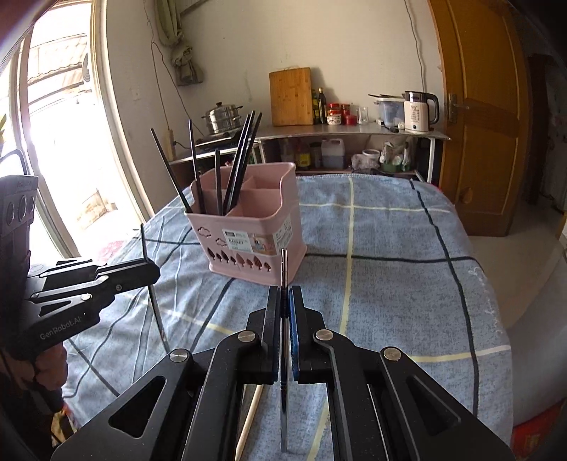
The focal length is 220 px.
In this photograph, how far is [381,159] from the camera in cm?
131.4

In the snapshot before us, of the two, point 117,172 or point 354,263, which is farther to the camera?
point 117,172

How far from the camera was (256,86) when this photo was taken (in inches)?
53.64

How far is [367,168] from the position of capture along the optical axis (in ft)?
4.372

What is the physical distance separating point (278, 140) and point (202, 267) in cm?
129.9

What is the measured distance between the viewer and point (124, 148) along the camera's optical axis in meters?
1.066

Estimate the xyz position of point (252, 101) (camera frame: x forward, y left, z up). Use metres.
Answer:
(1.449, 0.231, 1.058)

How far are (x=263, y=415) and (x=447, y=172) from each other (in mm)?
1490

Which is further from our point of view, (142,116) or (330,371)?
(142,116)

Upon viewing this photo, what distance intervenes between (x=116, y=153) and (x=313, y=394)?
5.215ft

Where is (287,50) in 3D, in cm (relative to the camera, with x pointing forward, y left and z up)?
(113.8, -4.1, 134.6)

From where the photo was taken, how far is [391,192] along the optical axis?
455 mm

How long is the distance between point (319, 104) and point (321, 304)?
146.5cm

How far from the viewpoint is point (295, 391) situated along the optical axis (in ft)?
0.576

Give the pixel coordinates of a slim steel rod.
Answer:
(284,270)

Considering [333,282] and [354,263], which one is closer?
[333,282]

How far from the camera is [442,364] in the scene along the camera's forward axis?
0.153 metres

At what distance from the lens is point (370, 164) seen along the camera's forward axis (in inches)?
52.45
